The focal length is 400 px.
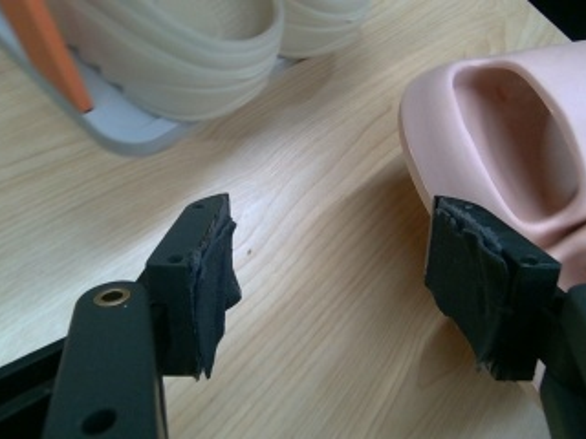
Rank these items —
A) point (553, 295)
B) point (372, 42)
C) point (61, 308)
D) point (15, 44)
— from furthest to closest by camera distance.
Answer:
point (372, 42)
point (15, 44)
point (61, 308)
point (553, 295)

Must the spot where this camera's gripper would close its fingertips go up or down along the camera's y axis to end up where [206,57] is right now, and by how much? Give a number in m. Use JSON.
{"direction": "up", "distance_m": 0.075}

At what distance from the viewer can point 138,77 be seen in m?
0.192

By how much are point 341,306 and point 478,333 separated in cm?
13.2

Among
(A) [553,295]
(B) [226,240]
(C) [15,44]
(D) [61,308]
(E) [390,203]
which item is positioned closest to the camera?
(A) [553,295]

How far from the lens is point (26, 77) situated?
0.671 ft

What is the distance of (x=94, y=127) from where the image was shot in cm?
19.5

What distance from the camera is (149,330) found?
2.41 inches

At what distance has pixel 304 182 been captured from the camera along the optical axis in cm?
23.9

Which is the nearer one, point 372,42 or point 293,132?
point 293,132

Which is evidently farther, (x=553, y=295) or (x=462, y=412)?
(x=462, y=412)

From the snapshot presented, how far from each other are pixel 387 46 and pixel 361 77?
2.17 inches

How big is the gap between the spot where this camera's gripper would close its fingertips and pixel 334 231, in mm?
120

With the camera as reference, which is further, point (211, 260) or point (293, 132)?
point (293, 132)

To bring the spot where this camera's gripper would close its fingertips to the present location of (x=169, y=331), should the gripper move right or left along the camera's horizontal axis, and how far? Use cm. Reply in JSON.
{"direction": "left", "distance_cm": 3.2}

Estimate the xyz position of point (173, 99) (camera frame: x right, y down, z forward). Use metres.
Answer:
(-0.059, -0.059, 0.196)

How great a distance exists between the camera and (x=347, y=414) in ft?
0.615

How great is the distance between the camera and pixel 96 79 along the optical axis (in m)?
0.207

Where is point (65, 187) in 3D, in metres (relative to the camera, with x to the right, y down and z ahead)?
(-0.108, -0.015, 0.187)

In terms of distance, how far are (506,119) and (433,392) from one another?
0.145 metres

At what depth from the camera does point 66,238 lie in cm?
17.7

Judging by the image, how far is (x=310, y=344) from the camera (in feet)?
0.643

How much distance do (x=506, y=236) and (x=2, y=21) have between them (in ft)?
0.828

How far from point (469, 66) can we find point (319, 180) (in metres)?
0.101

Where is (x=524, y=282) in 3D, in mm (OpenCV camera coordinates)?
(41, 11, 71)

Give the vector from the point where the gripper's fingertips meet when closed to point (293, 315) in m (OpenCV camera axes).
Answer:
(-0.009, 0.046, 0.088)
